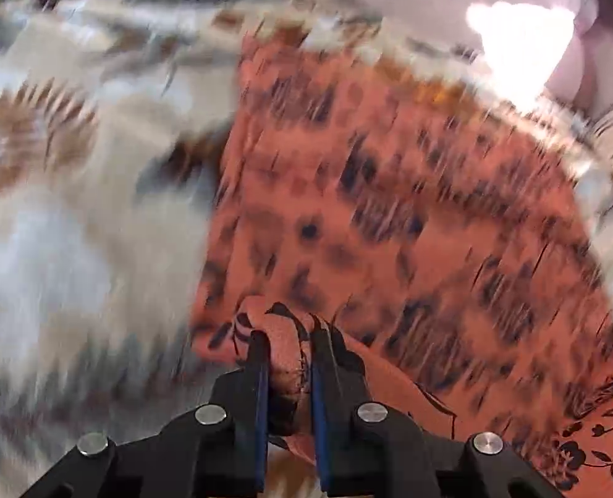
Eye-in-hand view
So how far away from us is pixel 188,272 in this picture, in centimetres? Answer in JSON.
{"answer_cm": 22.9}

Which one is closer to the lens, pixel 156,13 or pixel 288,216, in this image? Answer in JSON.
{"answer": "pixel 288,216"}

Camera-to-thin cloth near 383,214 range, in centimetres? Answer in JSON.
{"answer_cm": 29.9}

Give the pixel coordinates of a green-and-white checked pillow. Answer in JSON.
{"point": null}

